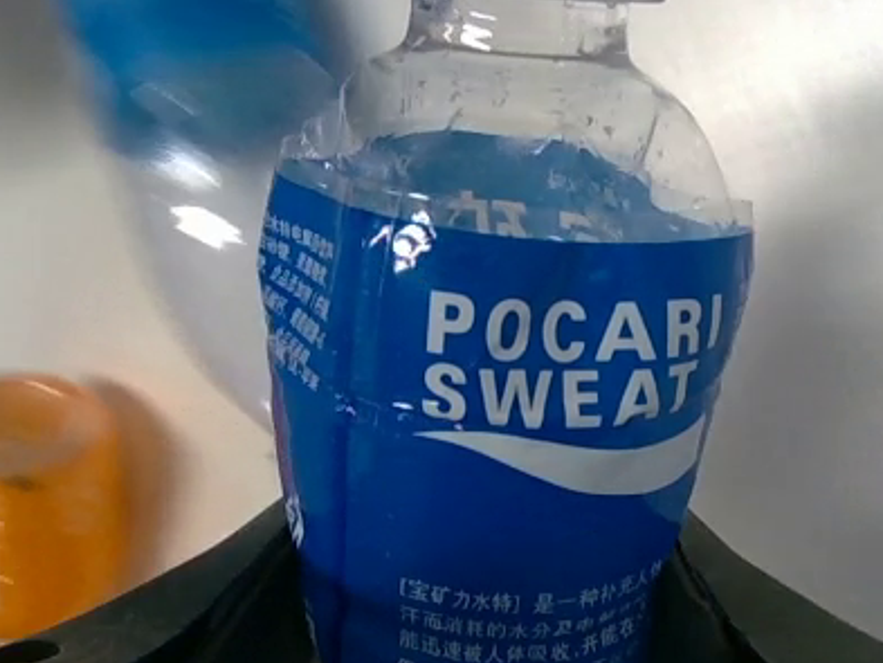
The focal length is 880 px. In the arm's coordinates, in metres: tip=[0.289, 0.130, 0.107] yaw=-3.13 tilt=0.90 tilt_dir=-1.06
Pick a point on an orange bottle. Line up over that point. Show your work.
Orange bottle: at (10, 459)
Going straight down, the gripper lands at: (683, 429)
Gap right in the picture ≈ -0.210 m
Gap up in the picture ≈ -0.022 m
Picture right, in the arm's axes = (cos(yaw), sin(yaw)) = (cos(-3.13), sin(-3.13)) = (-1.000, -0.012)
Picture up, in the arm's axes = (-sin(yaw), cos(yaw)) = (0.012, -1.000)
Move = gap right × picture right + gap up × picture up = -0.210 × (-1.000, -0.012) + (-0.022) × (0.012, -1.000) = (0.210, 0.025) m
Target = tip + move = (0.289, 0.130) + (0.210, 0.025) = (0.499, 0.155) m
Length of the move = √(0.210² + 0.025²) = 0.211 m
Lined up before moving (within 0.02 m)? 0.211 ≥ 0.02, so no
